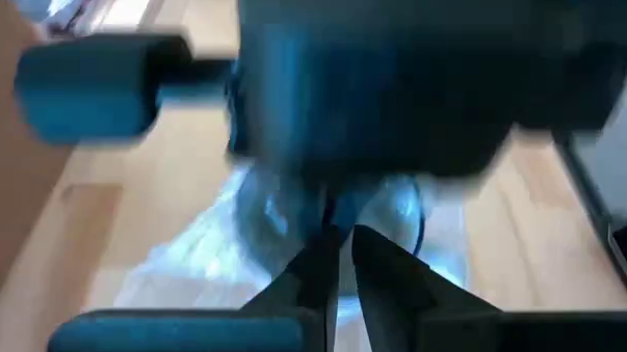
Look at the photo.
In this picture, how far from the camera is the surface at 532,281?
Seen from the camera, the surface at 532,281 lies at a depth of 9.8in.

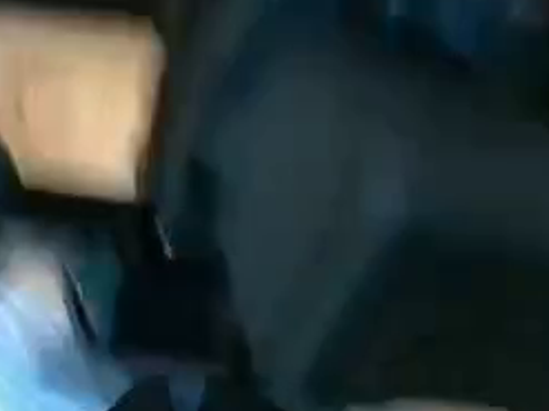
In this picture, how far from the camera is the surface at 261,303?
Seen from the camera, the surface at 261,303 lies at a depth of 3.6in.

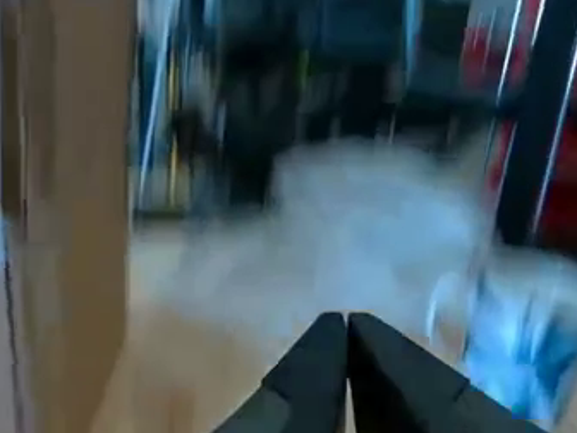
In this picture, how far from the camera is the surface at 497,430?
Seen from the camera, the surface at 497,430 lies at a depth of 2.4in.

